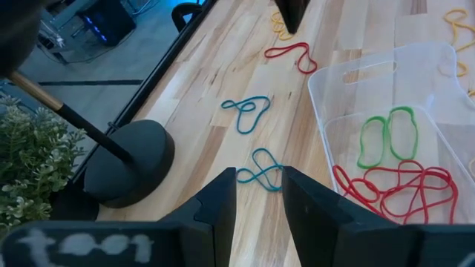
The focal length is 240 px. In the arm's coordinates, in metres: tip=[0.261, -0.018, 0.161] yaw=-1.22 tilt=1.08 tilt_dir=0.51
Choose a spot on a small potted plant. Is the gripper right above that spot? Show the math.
Small potted plant: pixel (40, 150)
Going straight down, the gripper lands at: (300, 264)
Offset right in the picture: about -0.255 m
Offset up in the picture: about 0.104 m
Picture right, in the arm's axes = (cos(yaw), sin(yaw)) = (cos(-1.22), sin(-1.22)) = (0.344, -0.939)
Picture up, in the arm's axes = (-sin(yaw), cos(yaw)) = (0.939, 0.344)
Move = offset right * picture right + offset up * picture up = -0.255 * (0.344, -0.939) + 0.104 * (0.939, 0.344) = (0.010, 0.275) m
Goal = tip + move = (0.261, -0.018) + (0.010, 0.275) = (0.271, 0.257) m
Distance to move = sqrt(0.010^2 + 0.275^2) = 0.275 m
Lined up (within 0.02 m)? 0.275 >= 0.02, so no
